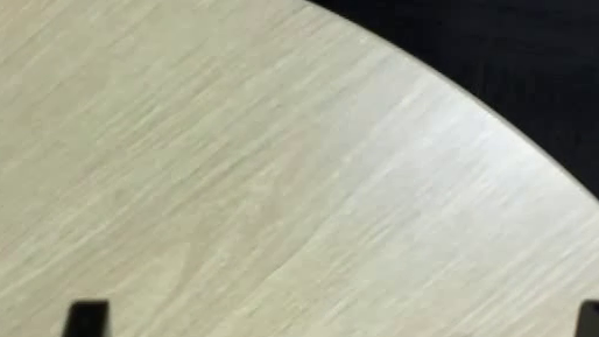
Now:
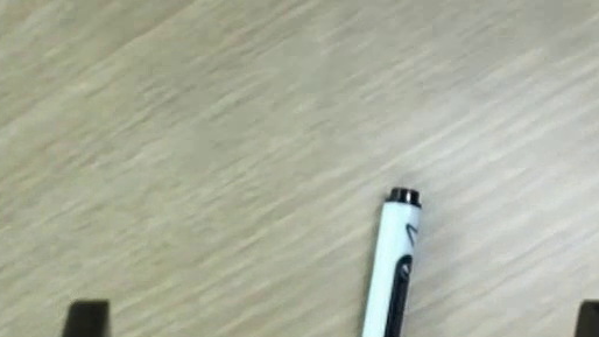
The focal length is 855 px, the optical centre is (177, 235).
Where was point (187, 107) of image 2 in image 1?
[314, 313]
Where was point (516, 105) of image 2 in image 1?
[525, 281]
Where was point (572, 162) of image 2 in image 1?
[565, 314]
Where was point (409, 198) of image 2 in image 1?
out of view
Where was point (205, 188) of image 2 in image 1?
out of view
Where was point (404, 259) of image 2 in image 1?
out of view
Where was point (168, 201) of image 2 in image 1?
out of view
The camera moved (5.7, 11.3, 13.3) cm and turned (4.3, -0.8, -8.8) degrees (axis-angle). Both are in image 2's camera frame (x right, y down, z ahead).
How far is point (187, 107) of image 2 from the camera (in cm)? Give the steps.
Match in image 1: (314, 313)
Lens distortion: small
Without the rotation = (314, 313) rotated by (-4.3, 0.8, 8.8) degrees = (309, 400)
Parallax in y = 400 - 107 = 293 px
Pixels from centre = 400 - 235 = 165 px
Depth = (focal length * move down - pixels from centre * move ahead) / parallax = (855 * 11.3 - 165 * 13.3) / 293 = (9661.5 - 2194.5) / 293 = 7467 / 293 = 25.5 cm
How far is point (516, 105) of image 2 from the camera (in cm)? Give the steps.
Match in image 1: (525, 281)
Lens distortion: small
Without the rotation = (525, 281) rotated by (-4.3, 0.8, 8.8) degrees = (526, 401)
Parallax in y = 401 - 105 = 296 px
Pixels from centre = 401 - 235 = 166 px
Depth = (focal length * move down - pixels from centre * move ahead) / parallax = (855 * 11.3 - 166 * 13.3) / 296 = (9661.5 - 2207.8) / 296 = 7453.7 / 296 = 25.2 cm
